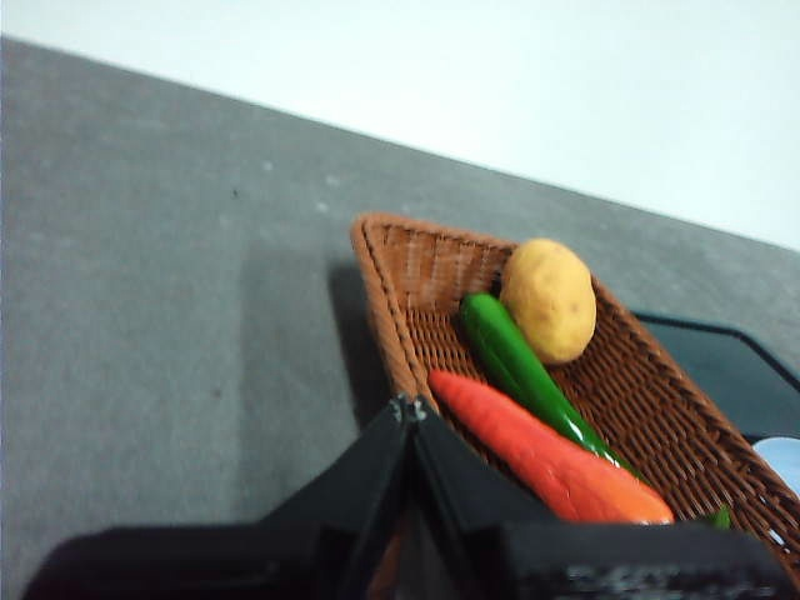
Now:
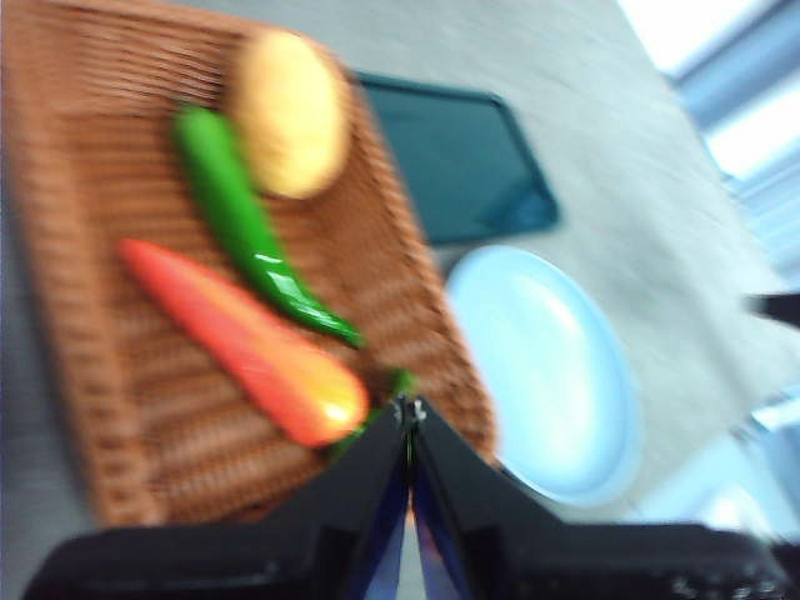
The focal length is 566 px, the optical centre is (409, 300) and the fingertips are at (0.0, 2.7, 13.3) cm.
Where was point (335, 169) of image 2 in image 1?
[592, 337]
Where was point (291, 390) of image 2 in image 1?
[597, 492]
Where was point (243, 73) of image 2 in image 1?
[516, 266]
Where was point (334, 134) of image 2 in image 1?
[590, 305]
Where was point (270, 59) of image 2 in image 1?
[537, 251]
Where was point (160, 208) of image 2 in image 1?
[457, 363]
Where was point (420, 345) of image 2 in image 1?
[732, 493]
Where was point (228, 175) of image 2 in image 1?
[509, 333]
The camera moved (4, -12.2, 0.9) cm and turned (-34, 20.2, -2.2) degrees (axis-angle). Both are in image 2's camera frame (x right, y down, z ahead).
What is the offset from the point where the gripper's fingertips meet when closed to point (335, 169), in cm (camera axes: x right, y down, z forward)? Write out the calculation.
Match in image 1: (592, 337)
Lens distortion: small
Corrected for the turn = (592, 337) rotated by (34, -20.2, 2.2) degrees = (397, -22)
Shift in y = -22 - 169 = -191 px
Pixels from centre = -22 - 300 = -322 px
Depth = (focal length * move down - pixels from centre * move ahead) / shift = (566 * (-12.2) - (-322) * 0.9) / (-191) = (-6905.2 - (-289.8)) / (-191) = -6615.4 / (-191) = 34.6 cm
Right of the camera = (x - centre x) * depth / focal length = (335 - 409) * 34.6 / 566 = -4.5 cm
Down from the camera = (y - centre y) * depth / focal length = (169 - 300) * 34.6 / 566 = -8.0 cm
Offset = (right, down, depth) - fingertips = (-4.5, -8.0, 34.6) - (0.0, 2.7, 13.3) = (-4.5, -10.7, 21.3) cm
Between the fingers? no
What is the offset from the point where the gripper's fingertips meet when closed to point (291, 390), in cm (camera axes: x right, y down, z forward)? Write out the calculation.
Match in image 1: (597, 492)
Lens distortion: small
Corrected for the turn = (597, 492) rotated by (34, -20.2, 2.2) degrees = (383, 144)
Shift in y = 144 - 390 = -246 px
Pixels from centre = 144 - 300 = -156 px
Depth = (focal length * move down - pixels from centre * move ahead) / shift = (566 * (-12.2) - (-156) * 0.9) / (-246) = (-6905.2 - (-140.4)) / (-246) = -6764.8 / (-246) = 27.5 cm
Right of the camera = (x - centre x) * depth / focal length = (291 - 409) * 27.5 / 566 = -5.7 cm
Down from the camera = (y - centre y) * depth / focal length = (390 - 300) * 27.5 / 566 = 4.4 cm
Offset = (right, down, depth) - fingertips = (-5.7, 4.4, 27.5) - (0.0, 2.7, 13.3) = (-5.7, 1.7, 14.2) cm
Between the fingers? no
